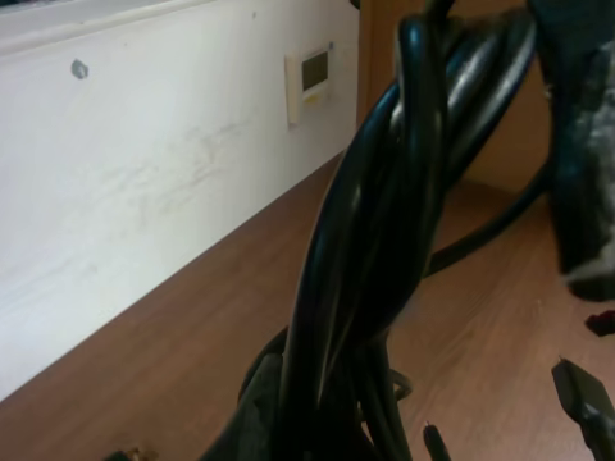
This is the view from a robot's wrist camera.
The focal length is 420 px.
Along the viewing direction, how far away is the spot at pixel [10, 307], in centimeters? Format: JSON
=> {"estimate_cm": 47.0}
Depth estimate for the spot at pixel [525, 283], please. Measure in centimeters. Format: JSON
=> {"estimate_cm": 62.9}
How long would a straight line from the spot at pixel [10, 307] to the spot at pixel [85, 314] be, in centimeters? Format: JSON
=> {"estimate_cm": 9.7}
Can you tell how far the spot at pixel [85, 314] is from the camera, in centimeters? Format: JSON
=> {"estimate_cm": 55.5}
